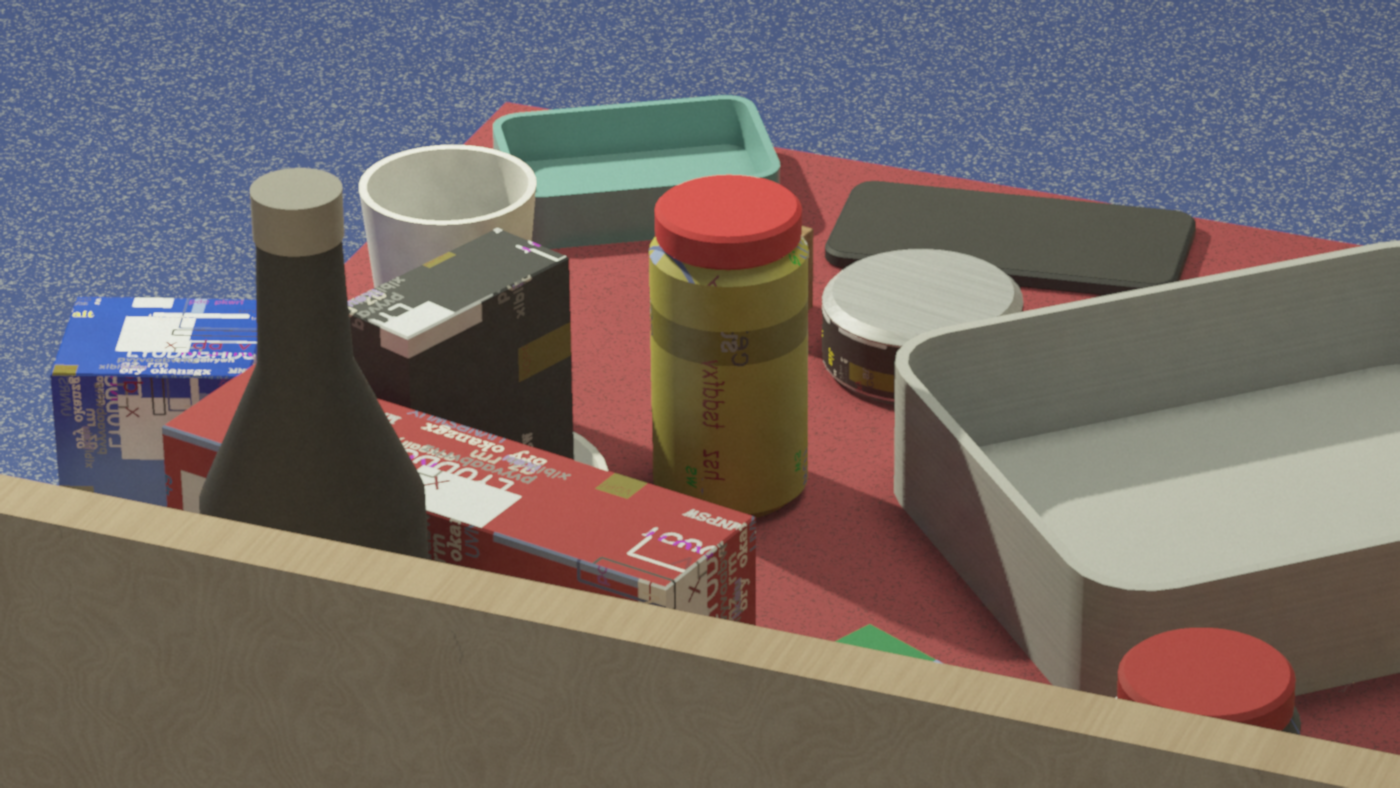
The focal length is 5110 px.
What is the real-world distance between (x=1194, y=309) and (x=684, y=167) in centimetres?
31.4

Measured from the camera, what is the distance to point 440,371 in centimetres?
185.0

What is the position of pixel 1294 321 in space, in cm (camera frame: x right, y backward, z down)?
(24.9, -213.7, -3.0)

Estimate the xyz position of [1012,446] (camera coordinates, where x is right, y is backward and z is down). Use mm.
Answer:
(129, -2107, 22)

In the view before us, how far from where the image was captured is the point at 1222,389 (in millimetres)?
2139

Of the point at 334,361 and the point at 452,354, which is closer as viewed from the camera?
the point at 334,361

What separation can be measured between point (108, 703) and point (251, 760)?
47 millimetres

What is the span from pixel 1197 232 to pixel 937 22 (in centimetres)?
222.0

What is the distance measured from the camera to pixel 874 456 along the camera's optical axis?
2.107m

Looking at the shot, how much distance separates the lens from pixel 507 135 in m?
2.333

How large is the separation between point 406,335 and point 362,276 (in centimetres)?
42.3

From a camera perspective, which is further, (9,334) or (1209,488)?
(9,334)

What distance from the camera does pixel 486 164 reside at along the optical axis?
83.19 inches

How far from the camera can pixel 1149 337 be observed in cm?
211.3

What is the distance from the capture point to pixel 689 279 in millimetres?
2008

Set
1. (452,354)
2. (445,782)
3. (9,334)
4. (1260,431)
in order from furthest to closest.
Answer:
(9,334)
(1260,431)
(452,354)
(445,782)

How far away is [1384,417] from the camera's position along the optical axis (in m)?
2.125
